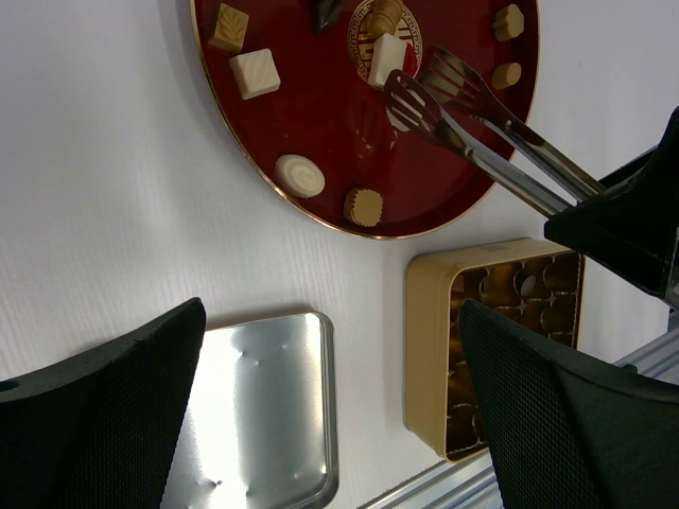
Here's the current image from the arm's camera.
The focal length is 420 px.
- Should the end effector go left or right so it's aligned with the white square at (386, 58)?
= right
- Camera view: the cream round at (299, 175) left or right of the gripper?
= left
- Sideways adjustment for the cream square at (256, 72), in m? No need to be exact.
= left: 0.05
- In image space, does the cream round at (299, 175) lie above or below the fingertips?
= above
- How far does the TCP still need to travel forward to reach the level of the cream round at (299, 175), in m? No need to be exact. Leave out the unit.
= 0.15
